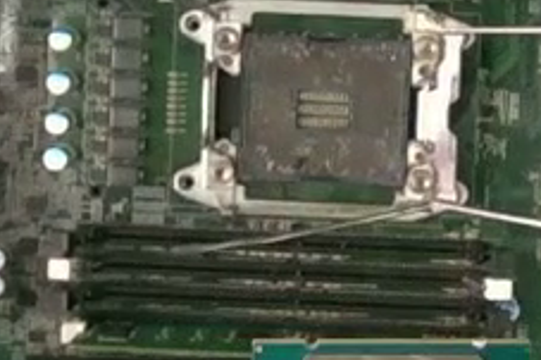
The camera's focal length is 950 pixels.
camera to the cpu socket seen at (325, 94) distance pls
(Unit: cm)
Approximately 33.2 centimeters.

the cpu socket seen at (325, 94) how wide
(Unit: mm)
Approximately 85 millimeters.

